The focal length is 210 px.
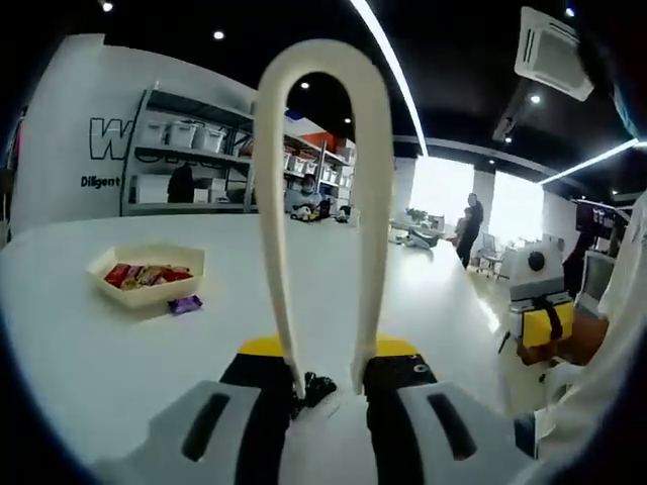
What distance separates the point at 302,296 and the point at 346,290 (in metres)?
0.087

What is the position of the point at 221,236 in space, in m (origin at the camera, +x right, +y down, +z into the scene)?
(-0.317, -0.017, 0.583)

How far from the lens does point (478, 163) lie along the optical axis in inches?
167.53

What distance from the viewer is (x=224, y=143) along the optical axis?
2.515m

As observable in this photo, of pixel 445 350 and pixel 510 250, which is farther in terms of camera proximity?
pixel 510 250

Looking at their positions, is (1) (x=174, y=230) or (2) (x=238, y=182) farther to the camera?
(2) (x=238, y=182)

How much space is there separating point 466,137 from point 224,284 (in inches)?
208.11

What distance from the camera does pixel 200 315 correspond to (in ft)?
0.689

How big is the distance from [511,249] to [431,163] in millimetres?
2919

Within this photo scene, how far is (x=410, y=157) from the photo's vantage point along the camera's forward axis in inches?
196.72

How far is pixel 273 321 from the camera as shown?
0.783ft

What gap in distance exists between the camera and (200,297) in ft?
0.809

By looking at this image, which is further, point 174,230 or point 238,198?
point 238,198

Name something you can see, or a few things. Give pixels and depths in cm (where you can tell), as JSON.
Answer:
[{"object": "purple wrapped sweet", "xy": [184, 303], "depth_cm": 20.6}, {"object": "broad white desk", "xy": [120, 364]}]

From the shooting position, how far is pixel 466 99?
90.26 inches

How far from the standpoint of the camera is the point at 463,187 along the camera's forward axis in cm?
448.3

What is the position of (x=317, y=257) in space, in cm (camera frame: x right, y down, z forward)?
(-2.7, 3.8, 55.9)

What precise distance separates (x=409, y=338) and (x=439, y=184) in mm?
5463
